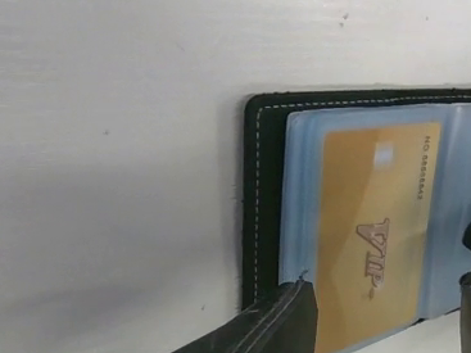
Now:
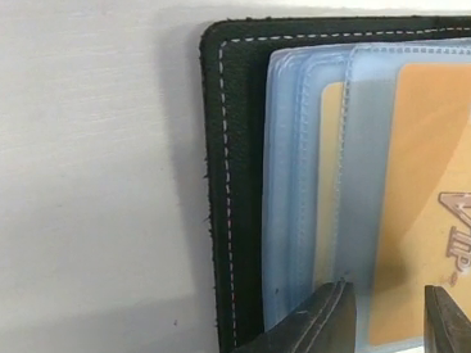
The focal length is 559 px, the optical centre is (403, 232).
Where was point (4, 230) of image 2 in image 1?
[102, 234]
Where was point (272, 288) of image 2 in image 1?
[282, 286]
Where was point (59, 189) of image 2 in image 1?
[142, 206]
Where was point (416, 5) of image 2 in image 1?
[387, 82]
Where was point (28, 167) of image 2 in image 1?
[125, 189]
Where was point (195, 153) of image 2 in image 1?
[233, 183]
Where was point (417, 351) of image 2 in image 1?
[381, 350]
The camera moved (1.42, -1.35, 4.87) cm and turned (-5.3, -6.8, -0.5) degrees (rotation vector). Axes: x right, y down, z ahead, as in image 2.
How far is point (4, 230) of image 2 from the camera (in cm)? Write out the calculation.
Match in image 1: (102, 234)
Lens distortion: too large to triangulate
Depth ≈ 10.4 cm
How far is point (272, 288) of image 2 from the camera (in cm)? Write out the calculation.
Match in image 1: (282, 286)
Lens distortion: small
Corrected for the turn = (282, 286) rotated by (5.3, 6.8, 0.5) degrees = (350, 233)
Parallax in x = 350 − 272 = 78 px
Pixels from centre = 350 − 403 = -53 px
Depth = (focal length × move right − pixels from centre × move ahead) ÷ parallax = (559 × 1.42 − (-53) × 4.87) ÷ 78 = (793.78 − (-258.11)) ÷ 78 = 1051.89 ÷ 78 = 13.5 cm
